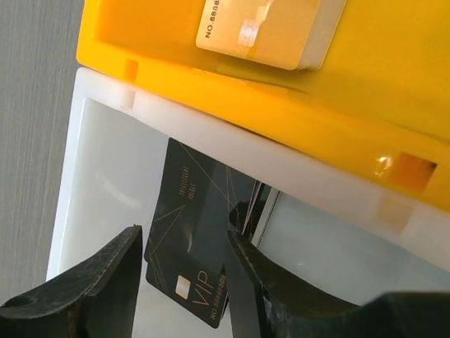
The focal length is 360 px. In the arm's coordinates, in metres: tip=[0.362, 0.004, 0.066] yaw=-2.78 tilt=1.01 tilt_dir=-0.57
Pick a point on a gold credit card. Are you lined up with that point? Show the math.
Gold credit card: at (271, 32)
Spot straight below the gripper: (215, 230)
Gap right in the picture: about 0.024 m
Gap up in the picture: about 0.084 m
Picture right, in the arm's axes = (cos(yaw), sin(yaw)) = (cos(-2.78), sin(-2.78)) = (-0.935, -0.354)
Picture up, in the arm's axes = (-sin(yaw), cos(yaw)) = (0.354, -0.935)
Move = gap right * picture right + gap up * picture up = 0.024 * (-0.935, -0.354) + 0.084 * (0.354, -0.935) = (0.007, -0.087) m
Goal = tip + move = (0.362, 0.004) + (0.007, -0.087) = (0.369, -0.083) m
Length of the move = sqrt(0.007^2 + (-0.087)^2) = 0.087 m
Lined up (within 0.02 m)? 0.087 >= 0.02, so no
